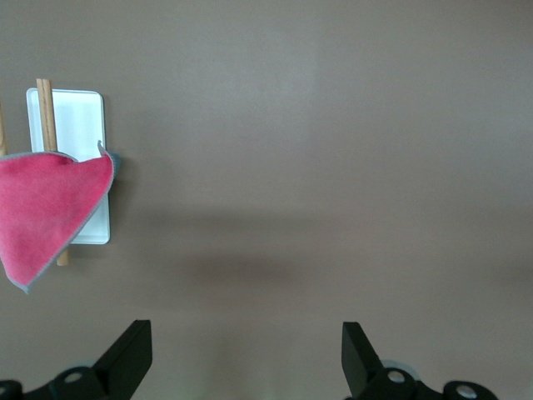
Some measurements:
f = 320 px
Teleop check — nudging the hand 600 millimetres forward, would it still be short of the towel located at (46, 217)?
No

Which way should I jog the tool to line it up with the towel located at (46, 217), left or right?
Pretty sure it's left.

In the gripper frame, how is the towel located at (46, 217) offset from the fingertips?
It's 278 millimetres to the left, 23 millimetres up and 251 millimetres forward.

